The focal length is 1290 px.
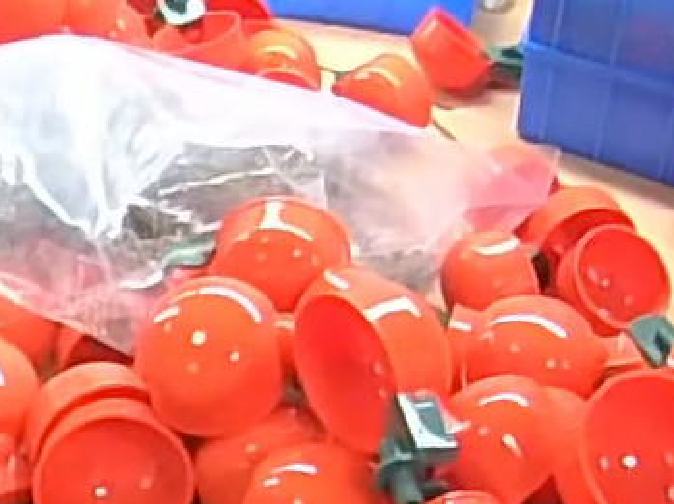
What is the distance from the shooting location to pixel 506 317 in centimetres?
61.2

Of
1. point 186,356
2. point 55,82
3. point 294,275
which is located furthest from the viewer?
point 55,82

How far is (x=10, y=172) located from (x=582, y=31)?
42.1 cm

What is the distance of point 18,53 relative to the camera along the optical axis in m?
0.718

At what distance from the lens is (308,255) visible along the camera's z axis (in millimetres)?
591

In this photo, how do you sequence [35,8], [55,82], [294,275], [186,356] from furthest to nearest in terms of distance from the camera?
[35,8], [55,82], [294,275], [186,356]

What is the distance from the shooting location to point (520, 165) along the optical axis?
2.550 ft

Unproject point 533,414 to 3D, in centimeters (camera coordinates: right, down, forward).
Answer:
(7.5, 6.2, 49.0)

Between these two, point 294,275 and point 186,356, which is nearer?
point 186,356

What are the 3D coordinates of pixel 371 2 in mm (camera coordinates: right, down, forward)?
(29, -203, 1054)

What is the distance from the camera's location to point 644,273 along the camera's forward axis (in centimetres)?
75.6

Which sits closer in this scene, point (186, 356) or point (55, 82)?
point (186, 356)

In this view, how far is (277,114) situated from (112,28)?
26.3 cm

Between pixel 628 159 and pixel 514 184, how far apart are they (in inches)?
5.97

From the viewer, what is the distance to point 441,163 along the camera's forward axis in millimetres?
722

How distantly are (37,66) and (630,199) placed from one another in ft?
1.310

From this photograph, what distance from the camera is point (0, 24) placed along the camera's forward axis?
843 mm

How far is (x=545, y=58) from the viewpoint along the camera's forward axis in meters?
0.892

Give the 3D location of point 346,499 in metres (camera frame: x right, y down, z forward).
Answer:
(0.004, 0.088, 0.461)

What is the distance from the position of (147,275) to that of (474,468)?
8.17 inches

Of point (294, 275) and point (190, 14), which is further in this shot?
point (190, 14)

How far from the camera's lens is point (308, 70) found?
2.954 feet

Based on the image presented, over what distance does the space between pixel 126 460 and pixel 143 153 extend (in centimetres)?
19.8
